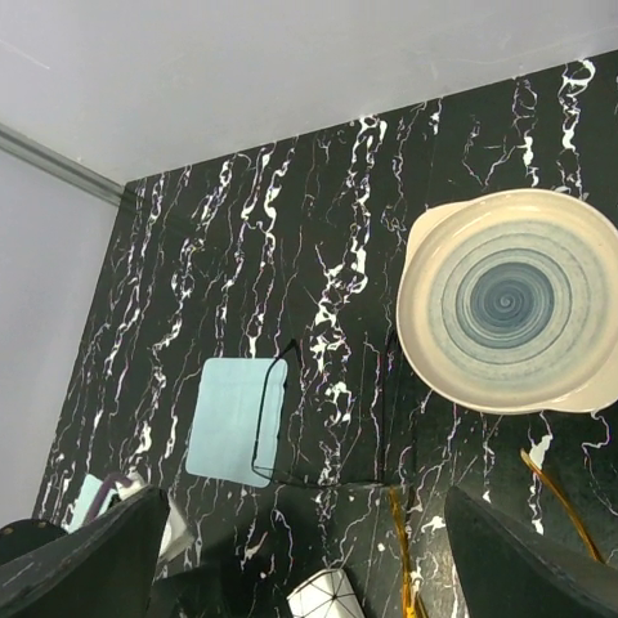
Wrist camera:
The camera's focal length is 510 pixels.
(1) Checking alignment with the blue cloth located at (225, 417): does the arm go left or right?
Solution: Left.
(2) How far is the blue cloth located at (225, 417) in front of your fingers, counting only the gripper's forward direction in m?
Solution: 0.189 m.
